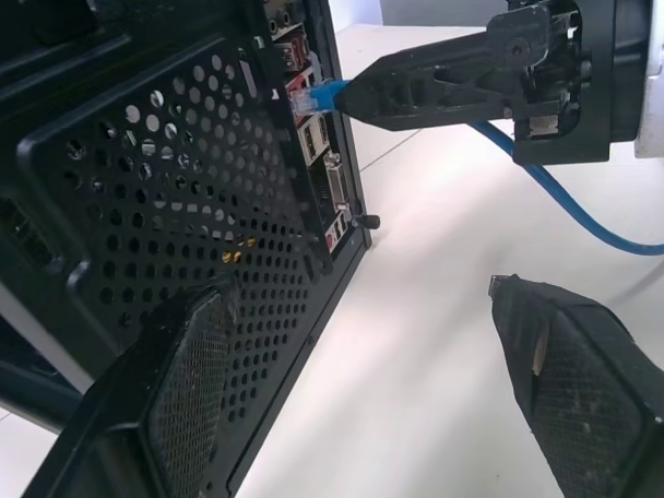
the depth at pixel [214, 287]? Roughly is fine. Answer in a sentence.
In this image, the depth of pixel [214, 287] is roughly 0.09 m.
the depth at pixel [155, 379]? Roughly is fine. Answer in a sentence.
In this image, the depth of pixel [155, 379] is roughly 0.06 m.
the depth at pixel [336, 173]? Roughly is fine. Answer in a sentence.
In this image, the depth of pixel [336, 173] is roughly 0.24 m.
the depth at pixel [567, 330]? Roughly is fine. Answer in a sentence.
In this image, the depth of pixel [567, 330] is roughly 0.07 m.
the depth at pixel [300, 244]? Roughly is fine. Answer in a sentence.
In this image, the depth of pixel [300, 244] is roughly 0.22 m.
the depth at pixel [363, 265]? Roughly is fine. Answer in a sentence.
In this image, the depth of pixel [363, 265] is roughly 0.29 m.
